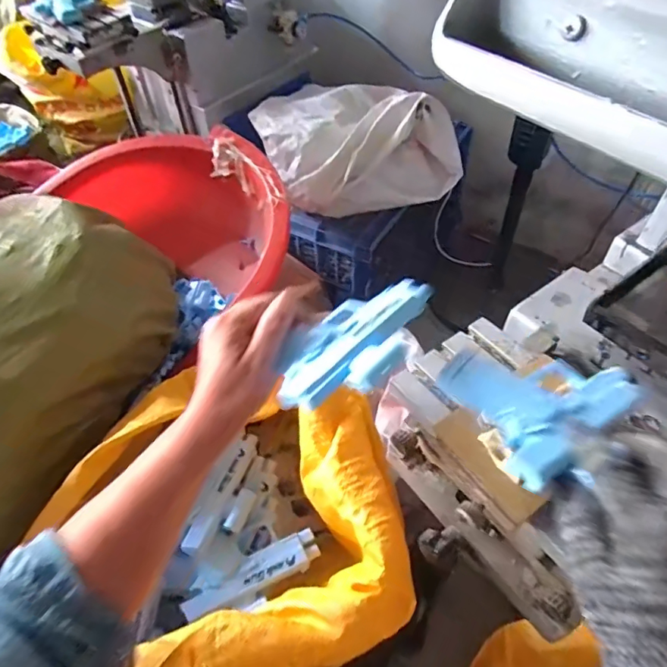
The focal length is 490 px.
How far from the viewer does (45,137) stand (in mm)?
1536

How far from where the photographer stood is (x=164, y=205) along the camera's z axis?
4.455 feet

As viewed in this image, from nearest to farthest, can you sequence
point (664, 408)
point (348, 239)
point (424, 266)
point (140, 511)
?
point (140, 511) < point (664, 408) < point (348, 239) < point (424, 266)

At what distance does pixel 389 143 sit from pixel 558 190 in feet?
2.316

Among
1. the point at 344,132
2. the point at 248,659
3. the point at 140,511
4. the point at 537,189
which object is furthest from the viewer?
the point at 537,189

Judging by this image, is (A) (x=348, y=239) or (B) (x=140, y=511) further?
(A) (x=348, y=239)

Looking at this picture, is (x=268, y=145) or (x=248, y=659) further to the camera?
(x=268, y=145)

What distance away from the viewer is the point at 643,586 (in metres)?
0.260

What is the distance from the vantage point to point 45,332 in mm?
541

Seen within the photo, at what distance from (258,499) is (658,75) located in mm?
517

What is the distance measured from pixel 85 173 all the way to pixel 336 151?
1.821 feet

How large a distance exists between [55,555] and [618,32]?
0.411 metres

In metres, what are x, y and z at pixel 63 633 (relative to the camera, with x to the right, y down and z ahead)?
(-0.168, 0.187, 0.307)

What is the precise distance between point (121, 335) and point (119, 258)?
10.3 centimetres

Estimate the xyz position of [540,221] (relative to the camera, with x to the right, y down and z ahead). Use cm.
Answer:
(65.6, -35.4, 155.9)

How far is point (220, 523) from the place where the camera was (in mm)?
521

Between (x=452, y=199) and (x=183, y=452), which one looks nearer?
(x=183, y=452)

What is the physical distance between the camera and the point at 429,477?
1.451 feet

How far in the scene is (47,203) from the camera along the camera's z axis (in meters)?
0.676

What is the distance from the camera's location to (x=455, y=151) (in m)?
1.148

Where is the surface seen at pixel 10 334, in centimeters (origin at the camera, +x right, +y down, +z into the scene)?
(-34.2, 0.1, 52.1)

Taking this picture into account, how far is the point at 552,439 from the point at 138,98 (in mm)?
1497

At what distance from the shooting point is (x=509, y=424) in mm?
339
